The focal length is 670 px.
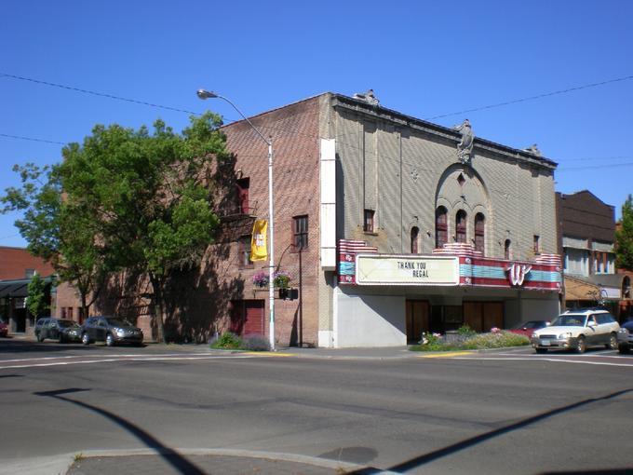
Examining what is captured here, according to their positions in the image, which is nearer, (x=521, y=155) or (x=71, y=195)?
(x=71, y=195)

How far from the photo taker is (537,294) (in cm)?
4456

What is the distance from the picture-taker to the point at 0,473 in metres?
7.38

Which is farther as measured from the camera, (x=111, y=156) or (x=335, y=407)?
(x=111, y=156)

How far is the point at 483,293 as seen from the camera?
4031cm

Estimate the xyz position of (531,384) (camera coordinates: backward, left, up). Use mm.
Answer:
(-15461, -4947, -3381)

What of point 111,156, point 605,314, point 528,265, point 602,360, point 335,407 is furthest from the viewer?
point 528,265

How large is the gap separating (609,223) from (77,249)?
41251 millimetres

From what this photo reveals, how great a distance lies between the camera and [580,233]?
51125 mm

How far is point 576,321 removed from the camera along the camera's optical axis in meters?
27.1

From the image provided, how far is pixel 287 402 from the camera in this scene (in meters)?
12.8

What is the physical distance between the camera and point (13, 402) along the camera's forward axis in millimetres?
13125

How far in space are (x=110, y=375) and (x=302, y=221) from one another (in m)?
16.9

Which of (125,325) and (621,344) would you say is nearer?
(621,344)

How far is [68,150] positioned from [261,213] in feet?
37.9

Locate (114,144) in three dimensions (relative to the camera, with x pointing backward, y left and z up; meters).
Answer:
(-34.34, 10.32, 4.74)

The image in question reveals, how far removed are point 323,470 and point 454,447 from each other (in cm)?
211

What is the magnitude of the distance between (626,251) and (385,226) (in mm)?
24097

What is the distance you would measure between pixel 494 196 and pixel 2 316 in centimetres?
4927

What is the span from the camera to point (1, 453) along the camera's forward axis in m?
8.62

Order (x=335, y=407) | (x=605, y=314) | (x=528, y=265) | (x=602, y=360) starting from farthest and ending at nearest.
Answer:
1. (x=528, y=265)
2. (x=605, y=314)
3. (x=602, y=360)
4. (x=335, y=407)

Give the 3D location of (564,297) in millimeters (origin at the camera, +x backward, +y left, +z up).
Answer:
(-46938, -17365, -4203)

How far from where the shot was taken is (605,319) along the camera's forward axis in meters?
28.1
